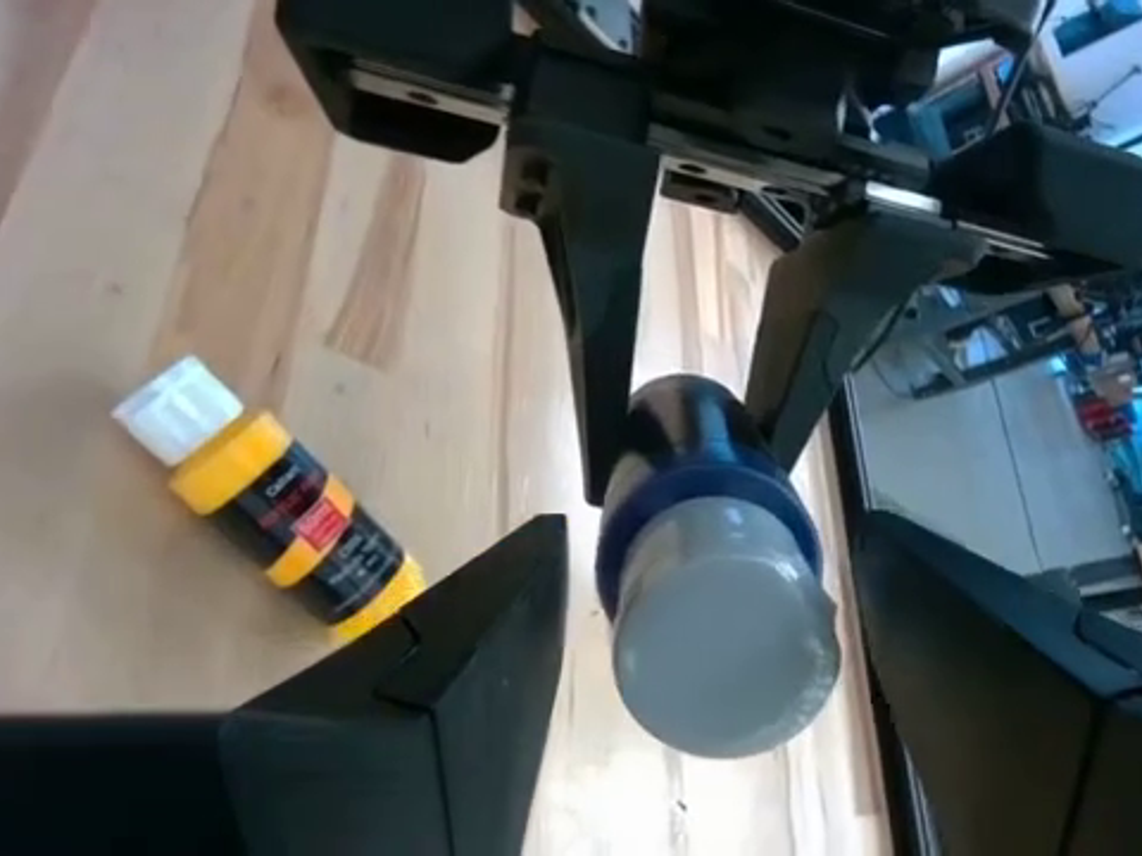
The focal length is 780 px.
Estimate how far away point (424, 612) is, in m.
0.08
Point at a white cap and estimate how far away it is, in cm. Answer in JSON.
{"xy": [182, 407], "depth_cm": 21.5}
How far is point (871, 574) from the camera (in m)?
0.11
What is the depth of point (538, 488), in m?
0.36
